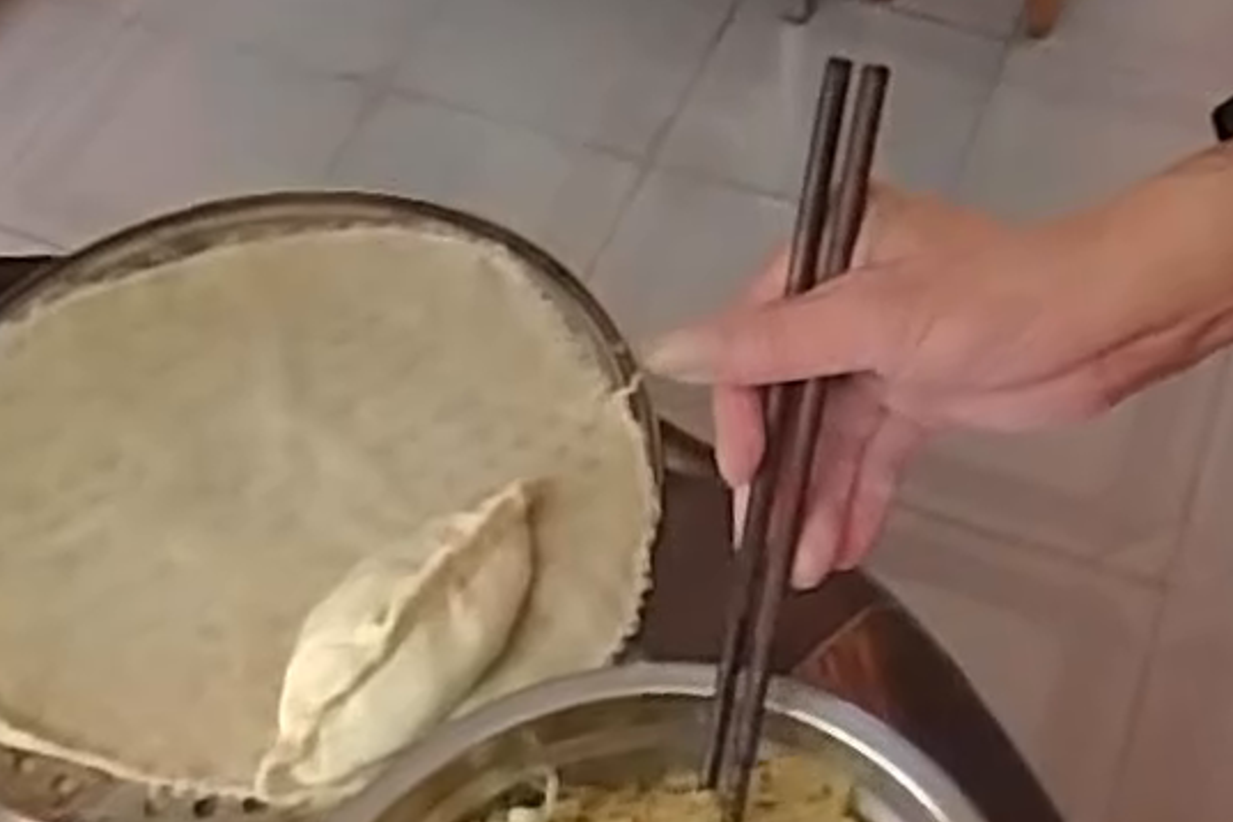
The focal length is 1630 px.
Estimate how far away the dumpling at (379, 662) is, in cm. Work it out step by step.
Edge pixels: (537, 498), (253, 785)
Actual size ≈ 13.0 cm
Apparent size = √((537 − 253)² + (785 − 498)²) = 404 px
Distance from the camera = focal length × actual size ÷ apparent size = 1630 × 13.0 ÷ 404 = 52.5 cm
